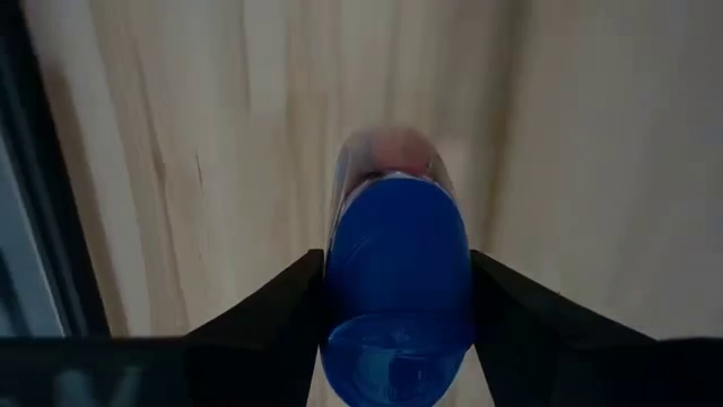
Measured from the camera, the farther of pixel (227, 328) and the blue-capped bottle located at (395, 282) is the blue-capped bottle located at (395, 282).
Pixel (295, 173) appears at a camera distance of 24.8 centimeters.
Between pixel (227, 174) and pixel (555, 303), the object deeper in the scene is pixel (227, 174).
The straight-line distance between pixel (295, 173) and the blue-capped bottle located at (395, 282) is 17.7 centimeters.
